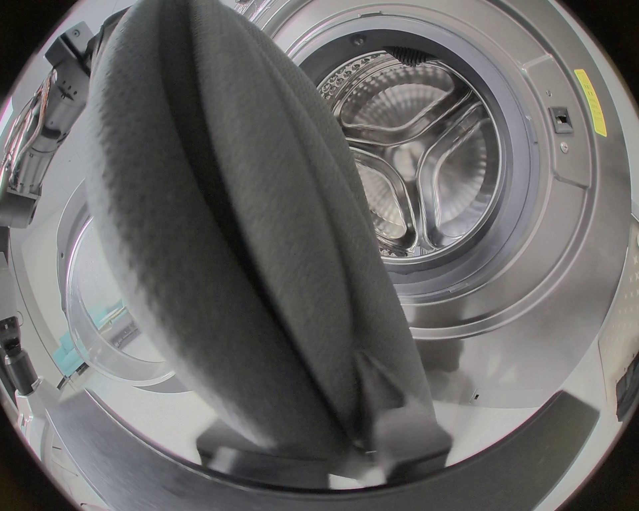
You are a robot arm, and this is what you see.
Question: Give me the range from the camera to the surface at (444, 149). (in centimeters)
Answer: ~28.9 cm

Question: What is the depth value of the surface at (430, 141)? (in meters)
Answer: ~0.293 m

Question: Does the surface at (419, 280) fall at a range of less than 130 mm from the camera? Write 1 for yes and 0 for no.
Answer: 0

